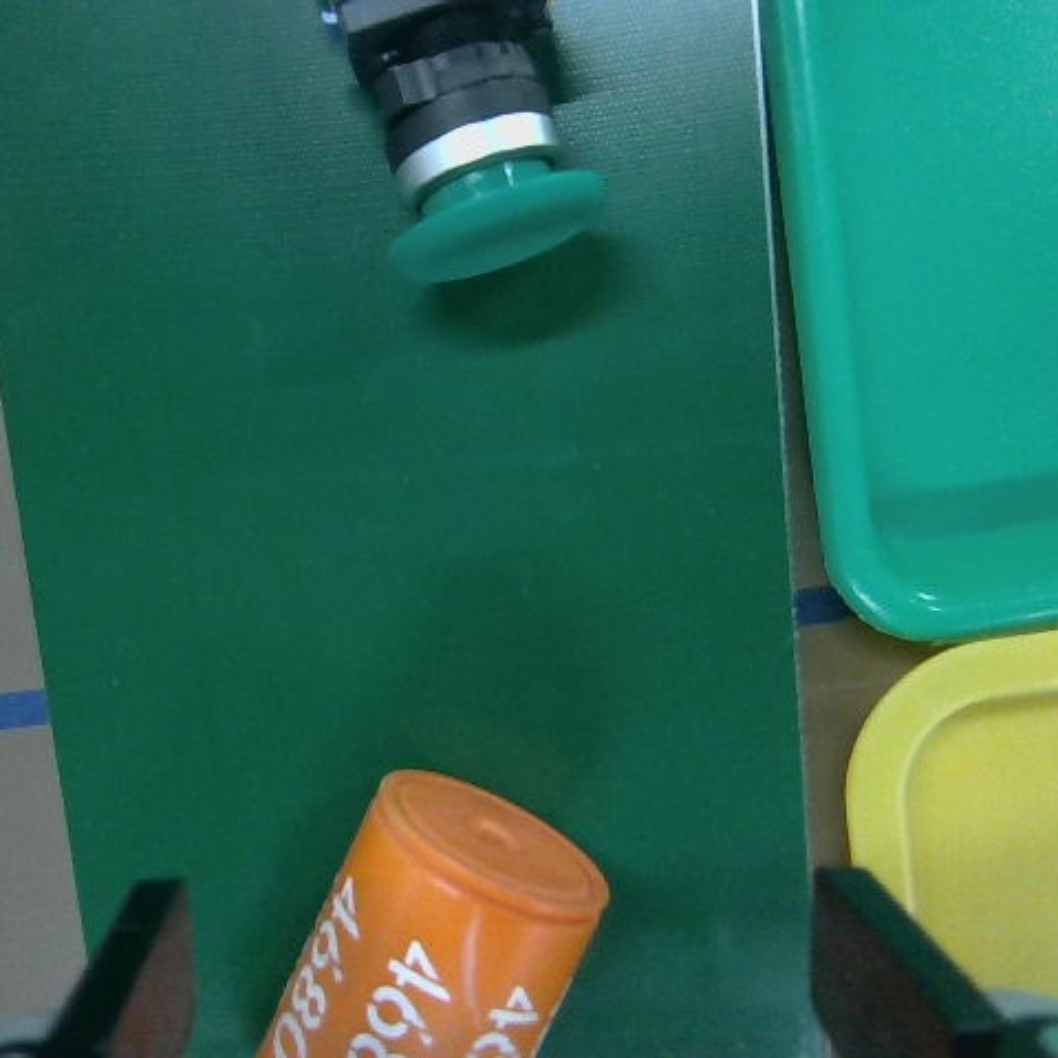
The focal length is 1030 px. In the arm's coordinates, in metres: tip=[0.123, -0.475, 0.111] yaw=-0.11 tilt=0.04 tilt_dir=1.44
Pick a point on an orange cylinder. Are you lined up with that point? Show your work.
Orange cylinder: pixel (461, 913)
Where the gripper would land: (490, 872)
Offset right in the image ≈ -0.005 m
Offset up in the image ≈ -0.006 m
Image right, in the arm's axes = (cos(yaw), sin(yaw)) = (cos(-0.11), sin(-0.11)) = (0.994, -0.110)
Image up, in the arm's axes = (-sin(yaw), cos(yaw)) = (0.110, 0.994)
Move = offset right · image right + offset up · image up = -0.005 · (0.994, -0.110) + (-0.006) · (0.110, 0.994) = (-0.006, -0.005) m
Goal = tip + move = (0.123, -0.475) + (-0.006, -0.005) = (0.117, -0.480) m
Distance to move = √((-0.006)² + (-0.005)²) = 0.008 m
Lined up (within 0.02 m)? 0.008 < 0.02, so yes
